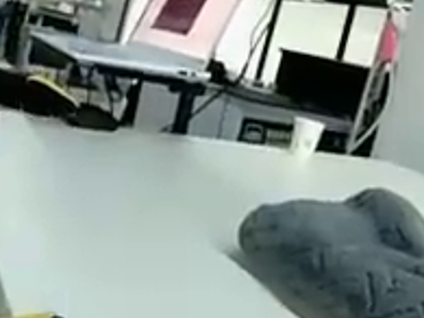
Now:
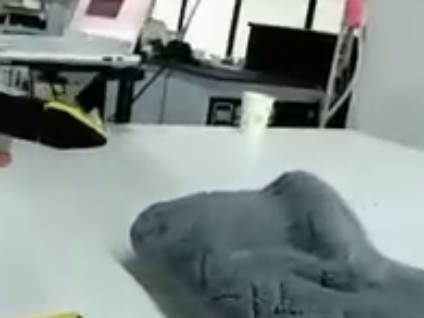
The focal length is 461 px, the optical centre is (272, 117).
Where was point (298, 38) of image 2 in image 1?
[329, 67]
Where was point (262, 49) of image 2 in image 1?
[292, 75]
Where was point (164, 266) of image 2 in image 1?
[277, 257]
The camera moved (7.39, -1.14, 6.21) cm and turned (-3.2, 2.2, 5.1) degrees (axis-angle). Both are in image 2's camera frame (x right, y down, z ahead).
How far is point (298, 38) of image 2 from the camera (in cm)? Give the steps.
Match in image 1: (329, 67)
Lens distortion: small
With the camera's turn undone = (329, 67) rotated by (3.2, -2.2, -5.1) degrees = (306, 37)
Disparity in x = 306 − 298 = 8 px, too small to triangulate
Depth by eye ≈ 347.4 cm
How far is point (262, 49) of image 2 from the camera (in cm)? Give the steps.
Match in image 1: (292, 75)
Lens distortion: small
With the camera's turn undone = (292, 75) rotated by (3.2, -2.2, -5.1) degrees = (269, 48)
Disparity in x = 269 − 262 = 7 px, too small to triangulate
Depth by eye ≈ 376.7 cm
